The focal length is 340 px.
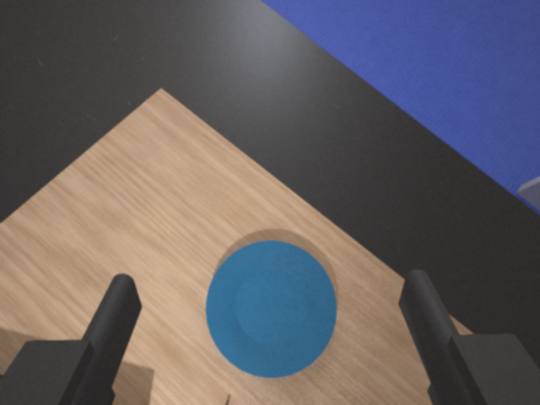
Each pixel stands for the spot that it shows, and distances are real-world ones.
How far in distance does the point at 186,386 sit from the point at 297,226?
0.707 ft

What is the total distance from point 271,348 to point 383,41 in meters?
1.819

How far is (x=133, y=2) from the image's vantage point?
527 mm

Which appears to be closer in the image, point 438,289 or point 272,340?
point 272,340

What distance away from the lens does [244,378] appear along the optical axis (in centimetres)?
36.8

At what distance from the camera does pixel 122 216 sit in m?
0.417

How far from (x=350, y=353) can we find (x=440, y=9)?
211.7cm

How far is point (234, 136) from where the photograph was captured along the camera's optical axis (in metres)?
0.464

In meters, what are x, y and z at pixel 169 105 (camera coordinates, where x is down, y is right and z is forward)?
(-0.134, -0.139, 0.472)

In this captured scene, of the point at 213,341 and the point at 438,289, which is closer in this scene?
the point at 213,341

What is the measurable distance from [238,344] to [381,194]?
258 mm

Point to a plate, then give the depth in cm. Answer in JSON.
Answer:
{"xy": [271, 309], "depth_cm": 39.0}

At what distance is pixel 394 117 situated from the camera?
49.2cm

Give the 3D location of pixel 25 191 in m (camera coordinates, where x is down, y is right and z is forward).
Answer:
(-0.014, -0.299, 0.419)

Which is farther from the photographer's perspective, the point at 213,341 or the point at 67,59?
the point at 67,59

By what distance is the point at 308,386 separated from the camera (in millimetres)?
370

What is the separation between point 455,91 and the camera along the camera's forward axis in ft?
5.595

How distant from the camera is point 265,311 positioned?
1.273 ft
